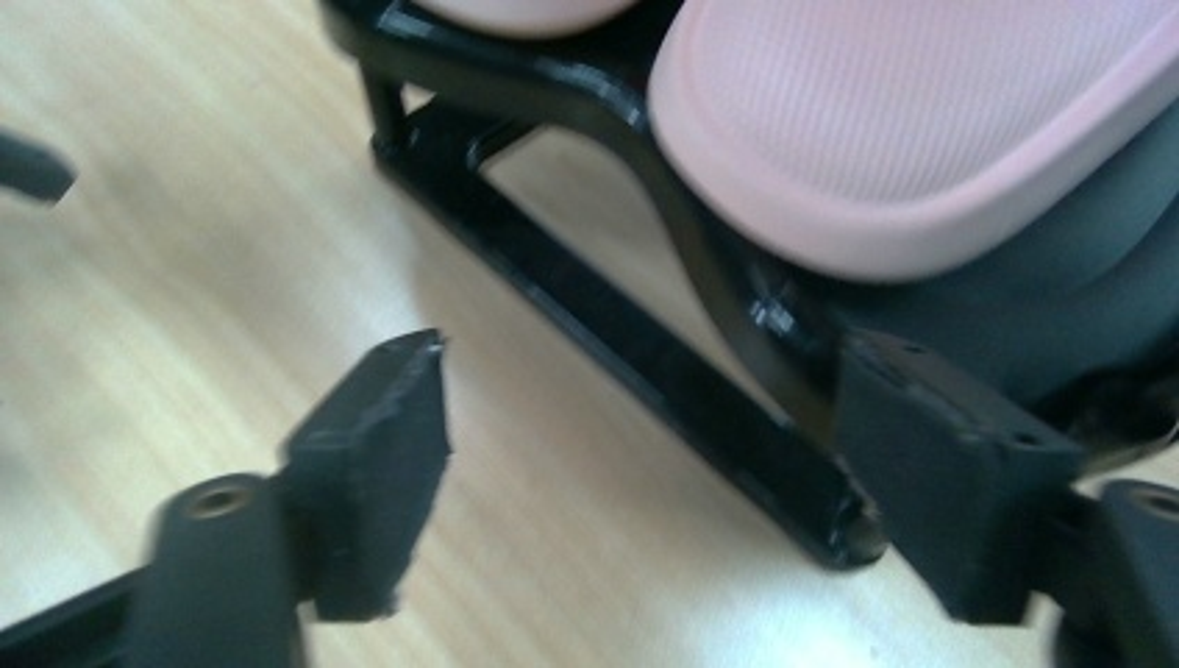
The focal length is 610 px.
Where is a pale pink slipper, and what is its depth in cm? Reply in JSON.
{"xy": [877, 129], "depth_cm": 12.0}
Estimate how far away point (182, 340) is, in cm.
23.3
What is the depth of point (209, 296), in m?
0.243
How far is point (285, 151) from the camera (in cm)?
28.5
